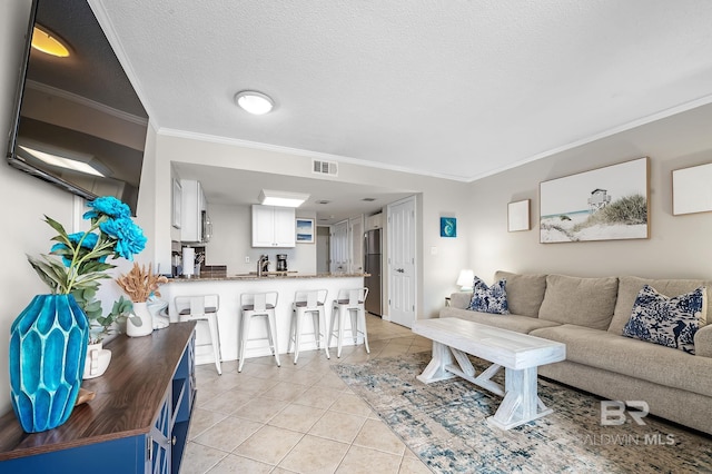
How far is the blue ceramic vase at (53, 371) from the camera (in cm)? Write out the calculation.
Endpoints: (47, 293), (47, 430)
True size ≈ 37.1 cm
Size in pixels = 430 − 293 = 137 px
Focal length ≈ 310 px
Distance = focal length × true size / size in pixels = 310 × 37.1 / 137 = 83.9 cm
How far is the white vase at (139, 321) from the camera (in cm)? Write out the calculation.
Endpoints: (139, 302), (139, 337)
True size ≈ 21.0 cm
Size in pixels = 337 − 302 = 35 px
Distance = focal length × true size / size in pixels = 310 × 21.0 / 35 = 186.0 cm
